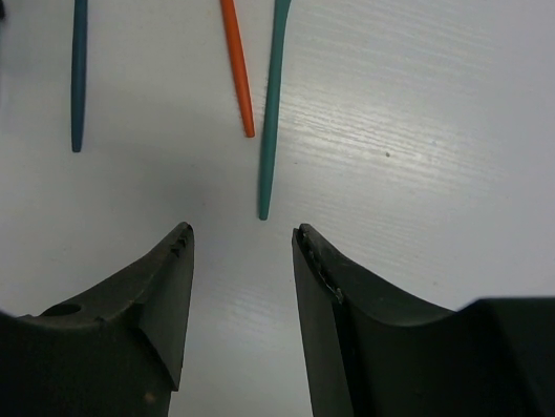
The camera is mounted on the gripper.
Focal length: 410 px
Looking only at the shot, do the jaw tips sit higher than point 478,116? No.
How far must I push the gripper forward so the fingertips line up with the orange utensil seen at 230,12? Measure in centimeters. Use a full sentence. In the gripper's forward direction, the gap from the tips to the orange utensil seen at 230,12 measures 14.9 cm.
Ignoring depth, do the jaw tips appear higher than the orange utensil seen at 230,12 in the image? No.
